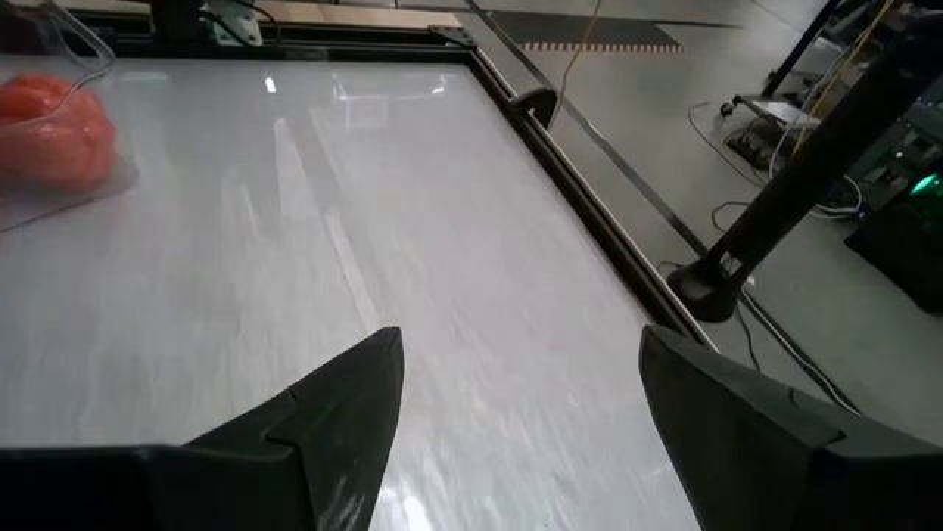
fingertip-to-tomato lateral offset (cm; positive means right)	-32.7
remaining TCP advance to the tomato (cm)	26.8
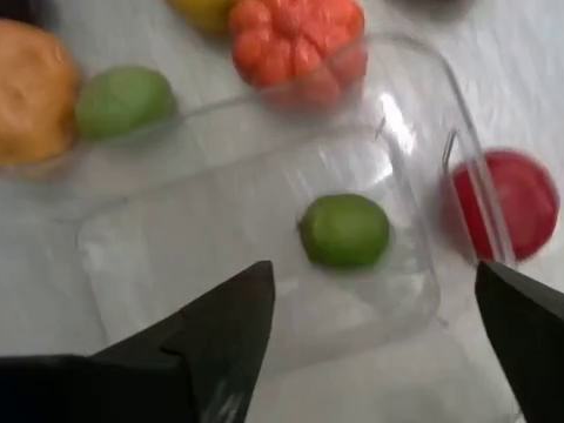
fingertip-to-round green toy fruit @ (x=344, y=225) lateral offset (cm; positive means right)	-0.8
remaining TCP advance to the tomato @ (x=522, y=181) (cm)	9.9
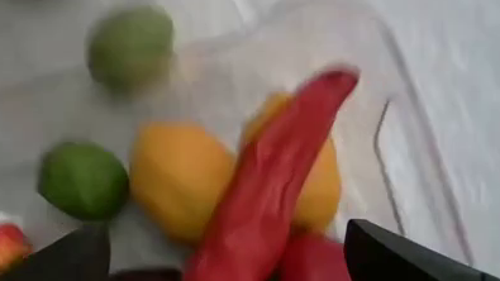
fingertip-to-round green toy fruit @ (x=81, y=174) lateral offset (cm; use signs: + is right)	-6.8
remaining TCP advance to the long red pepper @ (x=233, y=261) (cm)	4.8
